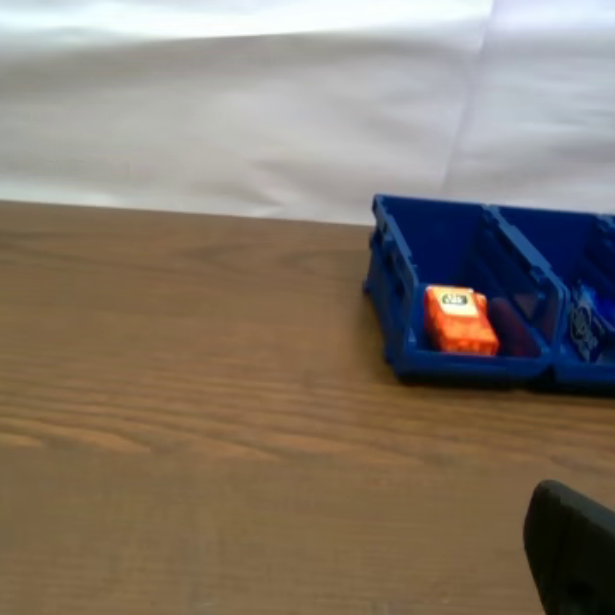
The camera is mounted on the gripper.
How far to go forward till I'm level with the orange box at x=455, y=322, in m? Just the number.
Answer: 0.272
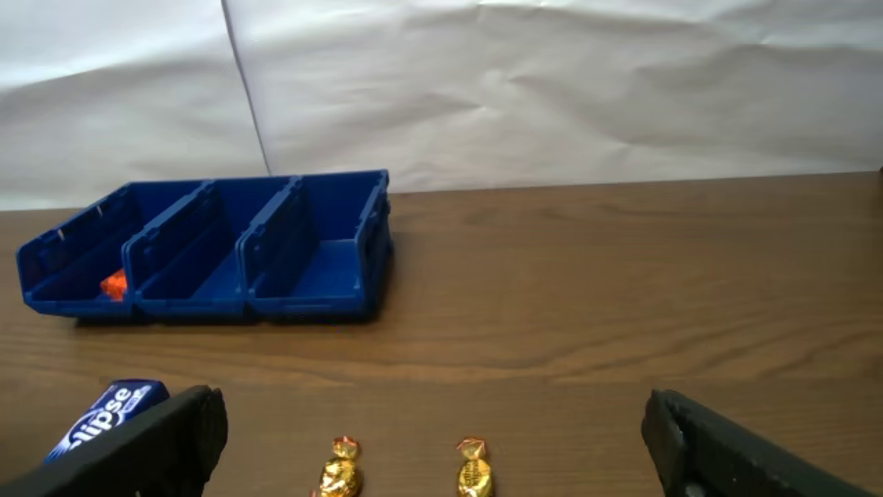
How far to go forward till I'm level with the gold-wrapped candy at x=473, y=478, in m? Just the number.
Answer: 0.086
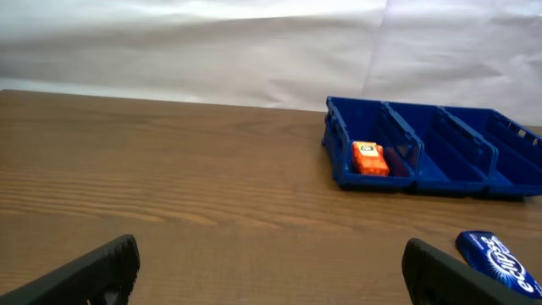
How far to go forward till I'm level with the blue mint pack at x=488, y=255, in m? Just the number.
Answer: 0.145
